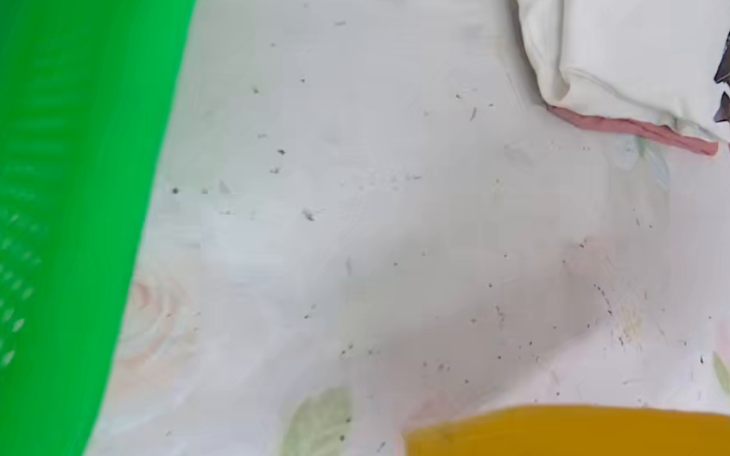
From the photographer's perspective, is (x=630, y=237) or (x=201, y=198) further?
(x=630, y=237)

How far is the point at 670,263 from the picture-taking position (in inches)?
17.33

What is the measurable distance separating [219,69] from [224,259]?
82 millimetres

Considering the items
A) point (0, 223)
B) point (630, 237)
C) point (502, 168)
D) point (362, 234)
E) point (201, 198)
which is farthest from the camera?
point (630, 237)

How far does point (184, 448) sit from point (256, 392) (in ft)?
0.107

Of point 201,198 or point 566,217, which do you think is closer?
point 201,198

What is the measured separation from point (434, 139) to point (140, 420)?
0.197 m

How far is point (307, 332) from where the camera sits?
0.904 feet

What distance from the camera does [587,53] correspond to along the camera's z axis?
374mm

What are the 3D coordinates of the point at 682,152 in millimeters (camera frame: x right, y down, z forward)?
(292, -66, 490)

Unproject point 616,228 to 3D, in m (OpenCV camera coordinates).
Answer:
(0.191, 0.000, 0.412)

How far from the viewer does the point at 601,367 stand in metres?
0.370

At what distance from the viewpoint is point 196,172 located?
0.883 feet

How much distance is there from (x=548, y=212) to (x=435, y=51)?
121 millimetres

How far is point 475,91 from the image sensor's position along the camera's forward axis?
36.6cm

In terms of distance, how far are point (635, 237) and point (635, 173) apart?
53 millimetres

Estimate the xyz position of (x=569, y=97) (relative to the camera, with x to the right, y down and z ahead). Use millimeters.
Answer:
(137, -82, 371)

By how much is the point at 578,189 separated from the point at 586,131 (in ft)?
0.158

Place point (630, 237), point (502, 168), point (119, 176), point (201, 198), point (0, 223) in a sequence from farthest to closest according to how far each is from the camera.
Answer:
point (630, 237)
point (502, 168)
point (201, 198)
point (0, 223)
point (119, 176)

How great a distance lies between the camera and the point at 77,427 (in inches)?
5.78

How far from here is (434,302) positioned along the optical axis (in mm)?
313

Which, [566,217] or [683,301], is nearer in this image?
[566,217]

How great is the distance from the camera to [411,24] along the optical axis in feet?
1.152
